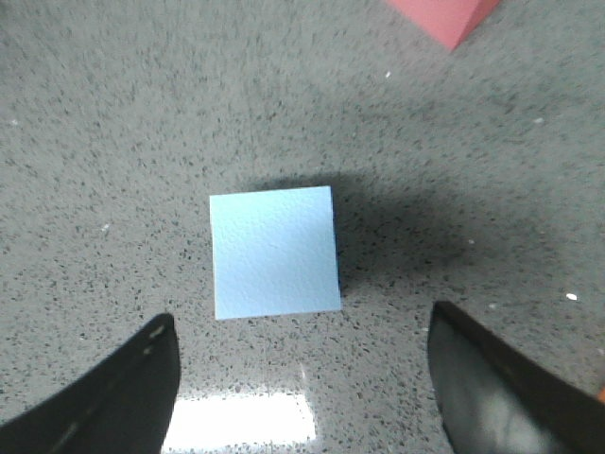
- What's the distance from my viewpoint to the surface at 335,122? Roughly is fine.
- Somewhere near 296 mm.
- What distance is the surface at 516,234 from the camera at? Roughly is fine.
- Roughly 280 mm.
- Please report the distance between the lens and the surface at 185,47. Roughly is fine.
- Close to 309 mm.
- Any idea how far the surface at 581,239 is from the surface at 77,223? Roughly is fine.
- It comes to 306 mm.
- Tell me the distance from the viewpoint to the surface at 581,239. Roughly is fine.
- Roughly 278 mm from the viewpoint.
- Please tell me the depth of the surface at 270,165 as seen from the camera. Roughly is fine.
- Around 293 mm.
